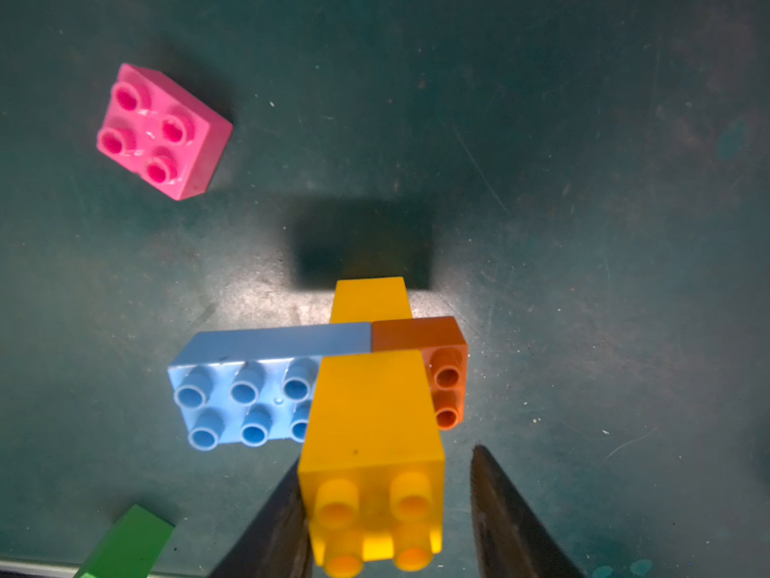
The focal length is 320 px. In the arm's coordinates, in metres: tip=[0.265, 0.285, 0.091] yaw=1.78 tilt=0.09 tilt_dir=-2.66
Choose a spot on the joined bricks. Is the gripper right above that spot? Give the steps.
Joined bricks: at (367, 400)
Going straight down, the gripper lands at: (388, 469)
Gap right in the image ~ -0.005 m
Gap up in the image ~ 0.025 m
Image right, in the arm's axes = (cos(yaw), sin(yaw)) = (cos(1.78), sin(1.78)) = (-0.208, 0.978)
Image up, in the arm's axes = (-sin(yaw), cos(yaw)) = (-0.978, -0.208)
Move = gap right * image right + gap up * image up = -0.005 * (-0.208, 0.978) + 0.025 * (-0.978, -0.208) = (-0.023, -0.010) m
Target = tip + move = (0.265, 0.285) + (-0.023, -0.010) = (0.242, 0.275) m
Distance to move = sqrt((-0.023)**2 + (-0.010)**2) = 0.025 m
Lined up (within 0.02 m)? 0.025 >= 0.02, so no
